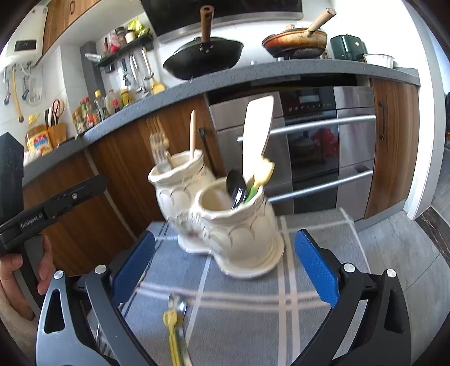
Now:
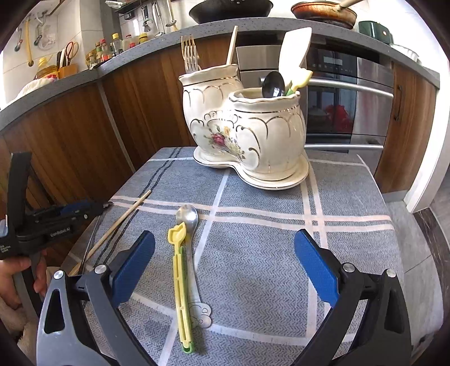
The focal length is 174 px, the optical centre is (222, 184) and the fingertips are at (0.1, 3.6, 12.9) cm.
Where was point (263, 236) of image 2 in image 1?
[240, 318]
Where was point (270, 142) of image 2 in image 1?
[236, 248]
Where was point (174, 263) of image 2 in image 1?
[170, 342]
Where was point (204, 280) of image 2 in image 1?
[194, 354]
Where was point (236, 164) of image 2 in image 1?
[215, 254]
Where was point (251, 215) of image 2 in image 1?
[230, 300]
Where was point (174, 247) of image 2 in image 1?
[169, 329]
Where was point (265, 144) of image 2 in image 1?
[231, 250]
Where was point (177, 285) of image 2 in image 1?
[174, 359]
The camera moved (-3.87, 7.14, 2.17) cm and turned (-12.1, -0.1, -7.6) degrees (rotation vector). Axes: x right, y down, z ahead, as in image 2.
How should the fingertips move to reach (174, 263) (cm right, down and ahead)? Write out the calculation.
Match in image 1: (170, 342)
Lens distortion: too large to triangulate
Depth ≈ 15.1 cm
Right of the camera ≈ -4.7 cm
Down from the camera ≈ 7.6 cm
Offset = (right, down, depth) - fingertips = (-4.7, 7.6, 15.1) - (0.1, 3.6, 12.9) = (-4.8, 4.0, 2.2) cm
If I closed now, would that point be between the fingertips? no
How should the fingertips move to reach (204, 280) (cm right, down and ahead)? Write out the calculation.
Match in image 1: (194, 354)
Lens distortion: too large to triangulate
Depth ≈ 14.1 cm
Right of the camera ≈ -1.7 cm
Down from the camera ≈ 8.8 cm
Offset = (right, down, depth) - fingertips = (-1.7, 8.8, 14.1) - (0.1, 3.6, 12.9) = (-1.8, 5.2, 1.2) cm
If I closed now, would that point be between the fingertips? no
